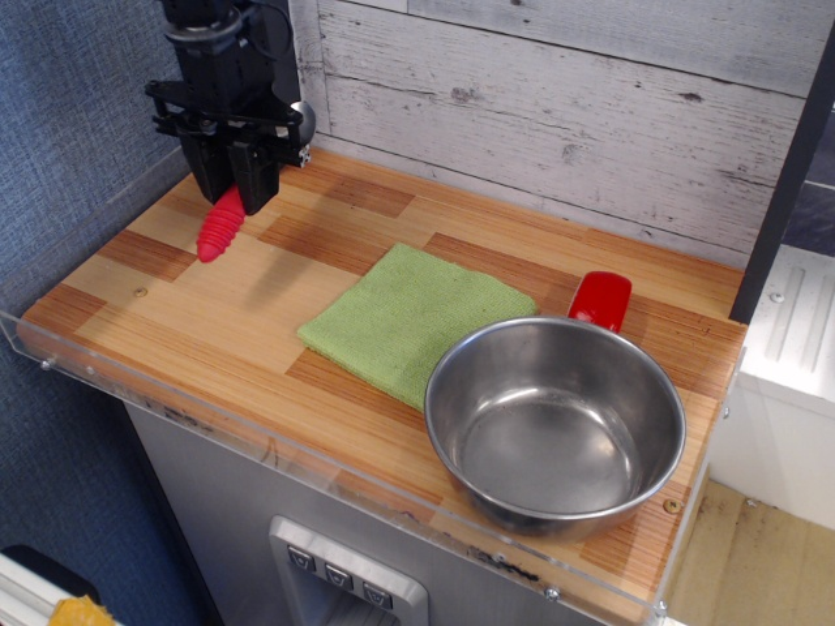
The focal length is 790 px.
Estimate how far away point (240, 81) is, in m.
0.424
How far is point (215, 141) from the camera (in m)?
0.451
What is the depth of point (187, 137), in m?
0.445
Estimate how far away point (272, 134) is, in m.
0.441
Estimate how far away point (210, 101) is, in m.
0.423
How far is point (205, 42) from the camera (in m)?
0.393
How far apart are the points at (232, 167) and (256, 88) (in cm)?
6.2
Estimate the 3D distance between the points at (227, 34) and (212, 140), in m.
0.072
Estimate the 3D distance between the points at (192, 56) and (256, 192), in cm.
8.0
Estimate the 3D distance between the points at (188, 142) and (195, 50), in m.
0.060
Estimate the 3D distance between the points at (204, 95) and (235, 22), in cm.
4.4
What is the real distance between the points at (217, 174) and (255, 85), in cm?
6.2
